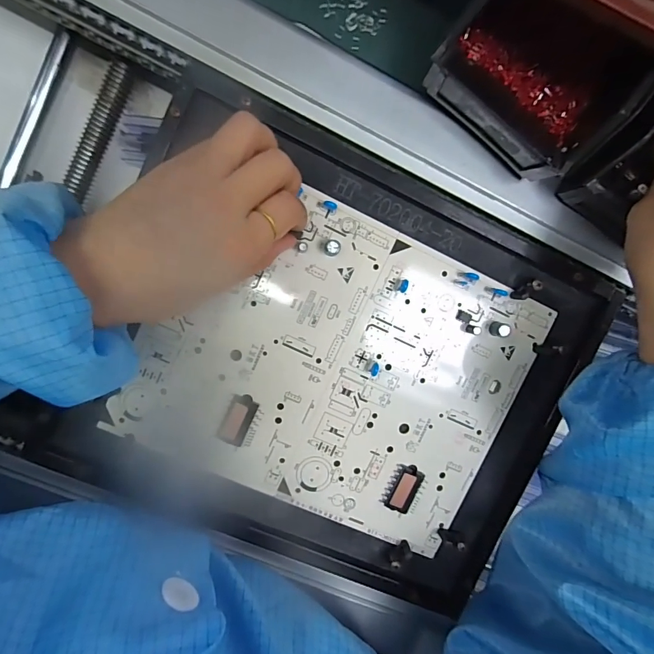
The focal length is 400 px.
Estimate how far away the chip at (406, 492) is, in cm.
29.5
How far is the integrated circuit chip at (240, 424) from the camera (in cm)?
27.7
